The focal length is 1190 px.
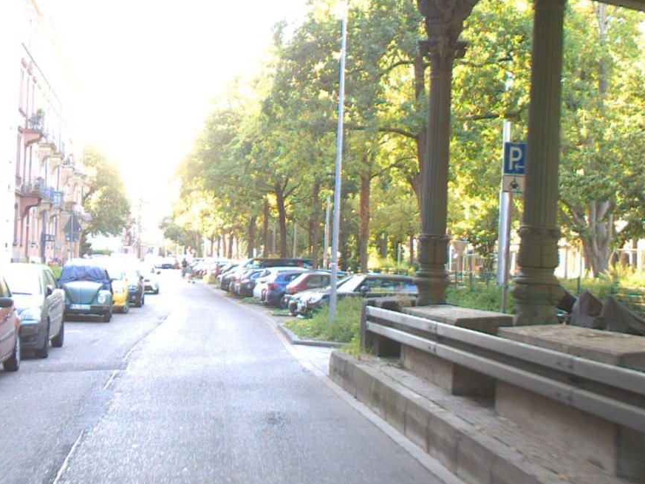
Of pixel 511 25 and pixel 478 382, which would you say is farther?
pixel 511 25

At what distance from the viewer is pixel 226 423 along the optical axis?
11551 mm

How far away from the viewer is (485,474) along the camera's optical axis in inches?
329

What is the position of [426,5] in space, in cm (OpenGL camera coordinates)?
(123, 270, -1458)

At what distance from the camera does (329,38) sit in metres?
28.2

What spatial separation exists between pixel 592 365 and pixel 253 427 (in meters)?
4.56

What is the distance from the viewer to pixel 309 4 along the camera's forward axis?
31.4m

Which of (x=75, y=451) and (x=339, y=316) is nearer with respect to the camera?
(x=75, y=451)

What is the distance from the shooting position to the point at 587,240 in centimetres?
4978

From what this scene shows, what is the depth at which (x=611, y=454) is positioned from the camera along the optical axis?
7.41 meters

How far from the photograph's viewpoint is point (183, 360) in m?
19.3

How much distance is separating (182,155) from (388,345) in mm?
48860

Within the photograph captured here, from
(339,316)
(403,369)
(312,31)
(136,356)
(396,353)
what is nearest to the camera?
(403,369)

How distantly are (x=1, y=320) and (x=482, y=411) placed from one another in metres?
6.87

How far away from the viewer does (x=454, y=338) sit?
11.0 meters

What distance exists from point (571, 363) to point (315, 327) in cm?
1812

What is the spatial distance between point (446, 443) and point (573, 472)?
222 cm

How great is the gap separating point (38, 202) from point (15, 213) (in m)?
3.58

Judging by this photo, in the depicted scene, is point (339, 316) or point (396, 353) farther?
point (339, 316)

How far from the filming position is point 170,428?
11.1m

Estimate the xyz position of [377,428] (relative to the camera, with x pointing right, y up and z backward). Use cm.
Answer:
(51, -168, -1139)

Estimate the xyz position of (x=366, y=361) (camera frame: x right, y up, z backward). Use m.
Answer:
(0.53, -1.42, -14.97)

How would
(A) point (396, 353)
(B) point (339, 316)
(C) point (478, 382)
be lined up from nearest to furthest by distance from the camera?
(C) point (478, 382), (A) point (396, 353), (B) point (339, 316)
